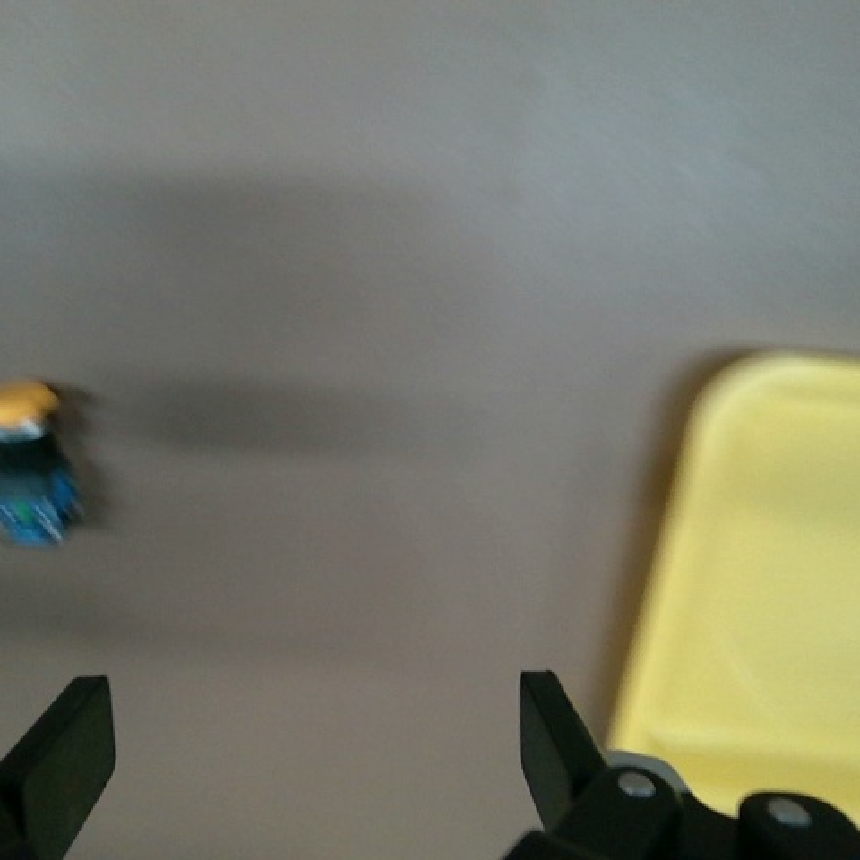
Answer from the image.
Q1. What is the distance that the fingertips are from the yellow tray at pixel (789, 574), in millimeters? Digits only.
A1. 310

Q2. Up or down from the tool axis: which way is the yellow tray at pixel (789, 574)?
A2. down

